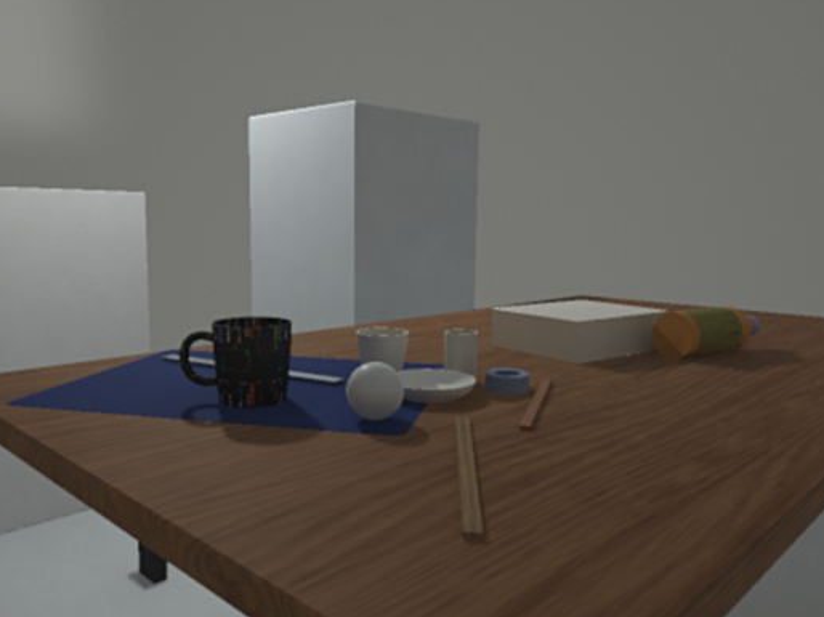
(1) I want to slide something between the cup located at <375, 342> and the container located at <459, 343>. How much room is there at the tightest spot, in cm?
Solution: 4.5
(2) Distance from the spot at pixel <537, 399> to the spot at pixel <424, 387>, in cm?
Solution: 13.3
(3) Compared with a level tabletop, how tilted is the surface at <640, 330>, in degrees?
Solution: 90
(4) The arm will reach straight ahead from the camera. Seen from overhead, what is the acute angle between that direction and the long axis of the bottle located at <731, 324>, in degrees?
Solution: 56
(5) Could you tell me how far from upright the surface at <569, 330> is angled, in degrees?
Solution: 0
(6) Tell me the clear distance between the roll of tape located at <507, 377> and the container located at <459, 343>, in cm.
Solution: 1.6
